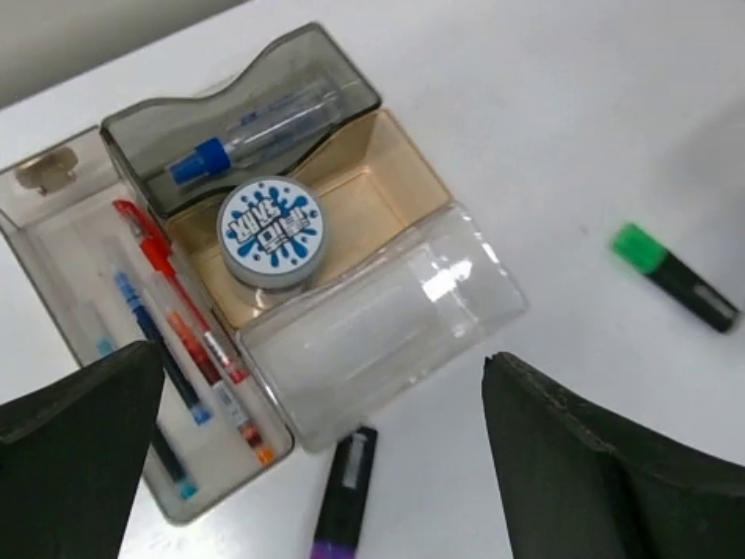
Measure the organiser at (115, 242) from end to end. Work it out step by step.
Real span ~ 25.3 cm
Endpoints: (78, 358), (424, 158)
Span in the image = sqrt((424 - 78)**2 + (358 - 158)**2) = 400 px
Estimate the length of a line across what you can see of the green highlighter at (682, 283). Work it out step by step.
Real span ~ 10.5 cm
Endpoints: (617, 232), (733, 324)
Span in the image = sqrt((733 - 617)**2 + (324 - 232)**2) = 148 px
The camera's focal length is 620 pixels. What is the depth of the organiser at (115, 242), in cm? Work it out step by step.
Distance from the camera = focal length * real span / span in the image = 620 * 25.3 / 400 = 39.2 cm
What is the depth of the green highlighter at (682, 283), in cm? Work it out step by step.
Distance from the camera = focal length * real span / span in the image = 620 * 10.5 / 148 = 44.0 cm
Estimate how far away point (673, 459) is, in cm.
8.0
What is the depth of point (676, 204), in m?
0.482
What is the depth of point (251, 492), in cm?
38.0
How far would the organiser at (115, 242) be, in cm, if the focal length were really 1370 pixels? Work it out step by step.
Distance from the camera = focal length * real span / span in the image = 1370 * 25.3 / 400 = 86.7 cm
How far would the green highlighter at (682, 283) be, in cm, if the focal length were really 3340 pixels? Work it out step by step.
Distance from the camera = focal length * real span / span in the image = 3340 * 10.5 / 148 = 237.0 cm
